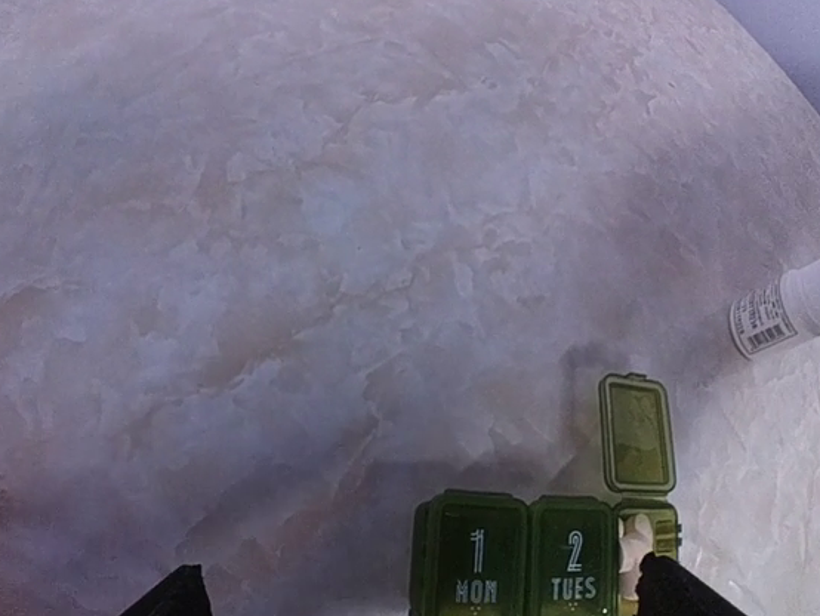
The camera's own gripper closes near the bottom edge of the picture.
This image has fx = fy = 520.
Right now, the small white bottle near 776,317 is 19.7 cm from the gripper tips.
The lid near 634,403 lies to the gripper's right.
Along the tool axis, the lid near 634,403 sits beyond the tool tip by 7.8 cm.
